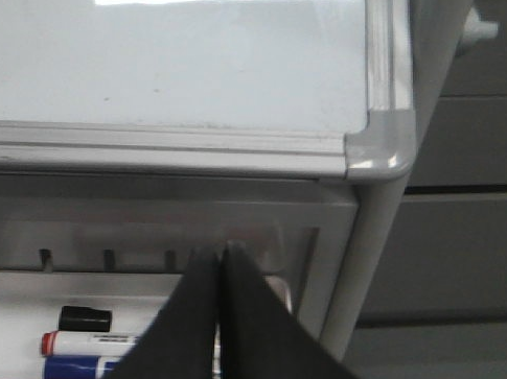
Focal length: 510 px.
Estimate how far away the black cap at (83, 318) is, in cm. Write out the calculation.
Physical span ≈ 3.3 cm
Endpoints: (59, 318), (111, 318)
Apparent span = 111 - 59 = 52 px
Depth = focal length * physical span / apparent span = 510 * 3.3 / 52 = 32.4 cm
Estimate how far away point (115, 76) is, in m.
0.231
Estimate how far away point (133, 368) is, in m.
0.069
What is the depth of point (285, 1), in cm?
24.4
